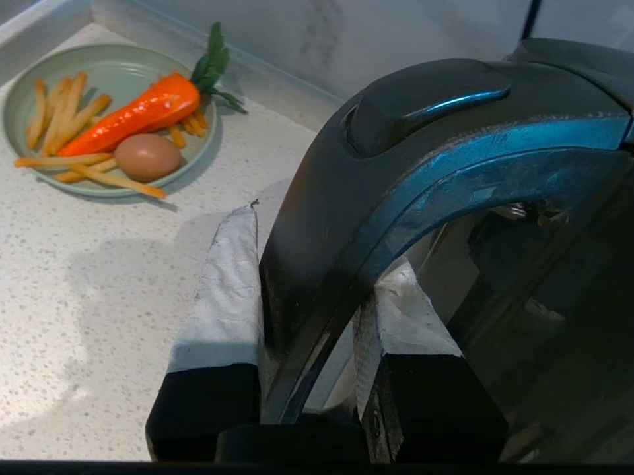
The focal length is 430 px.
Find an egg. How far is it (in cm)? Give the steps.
Pixel: (147, 154)
Opposite edges: (119, 168), (174, 145)
Apparent size = √((174 - 119)² + (168 - 145)²) = 60 px
Actual size ≈ 5.4 cm
Depth = focal length · actual size / apparent size = 430 · 5.4 / 60 = 38.7 cm
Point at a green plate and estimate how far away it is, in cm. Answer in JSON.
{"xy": [123, 66], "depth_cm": 46.4}
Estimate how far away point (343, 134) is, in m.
0.10
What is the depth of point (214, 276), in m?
0.10
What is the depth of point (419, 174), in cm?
8.6
